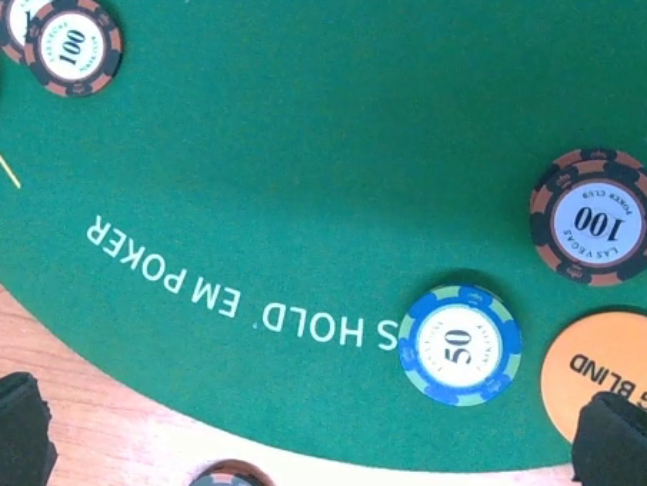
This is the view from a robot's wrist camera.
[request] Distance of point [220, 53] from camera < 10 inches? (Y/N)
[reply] Y
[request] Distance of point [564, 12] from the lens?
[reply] 7 inches
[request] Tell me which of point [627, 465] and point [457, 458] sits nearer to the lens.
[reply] Point [627, 465]
